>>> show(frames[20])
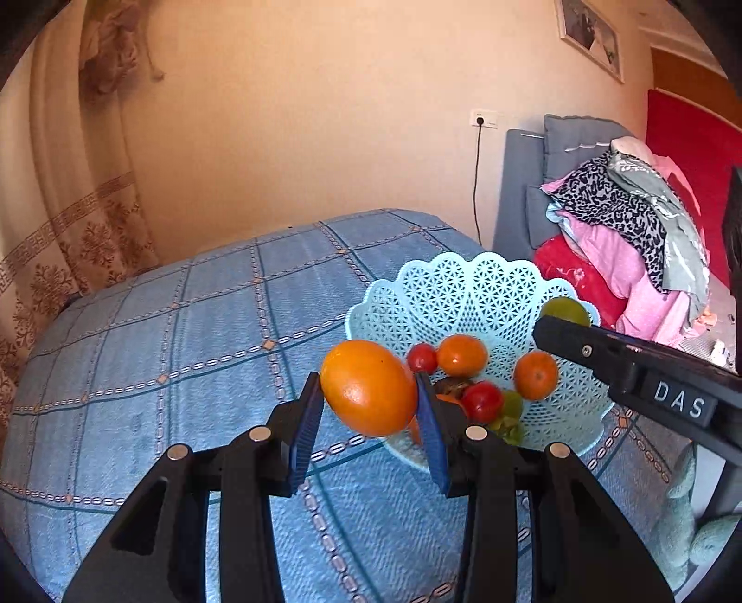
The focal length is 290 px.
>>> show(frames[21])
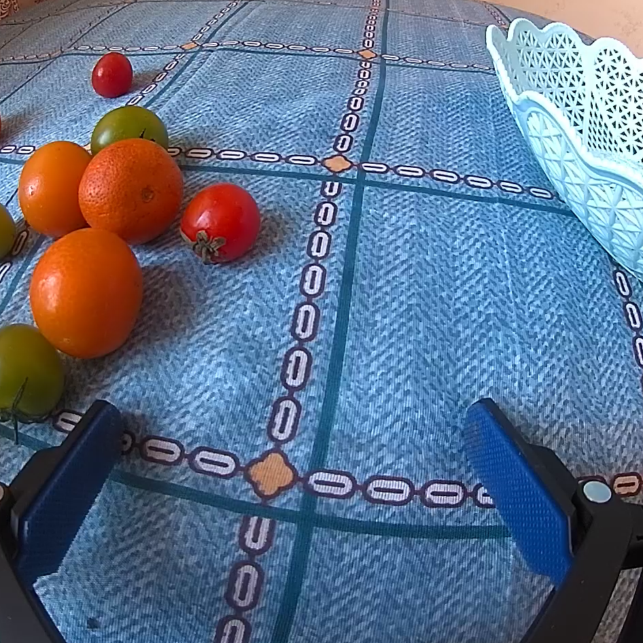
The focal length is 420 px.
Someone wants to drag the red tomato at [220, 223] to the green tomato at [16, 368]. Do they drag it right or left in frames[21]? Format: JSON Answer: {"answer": "left"}
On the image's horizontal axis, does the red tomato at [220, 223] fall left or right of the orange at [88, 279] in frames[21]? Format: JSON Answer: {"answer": "right"}
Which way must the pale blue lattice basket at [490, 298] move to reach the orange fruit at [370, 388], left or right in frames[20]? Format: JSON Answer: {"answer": "left"}
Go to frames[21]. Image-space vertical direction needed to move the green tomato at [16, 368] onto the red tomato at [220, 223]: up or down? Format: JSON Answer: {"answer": "up"}
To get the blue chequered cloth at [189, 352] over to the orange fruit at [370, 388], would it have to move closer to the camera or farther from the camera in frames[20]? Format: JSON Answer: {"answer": "closer"}
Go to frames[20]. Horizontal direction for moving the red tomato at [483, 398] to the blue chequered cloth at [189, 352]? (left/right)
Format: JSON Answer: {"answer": "left"}
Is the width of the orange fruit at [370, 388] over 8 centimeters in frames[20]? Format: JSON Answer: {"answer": false}
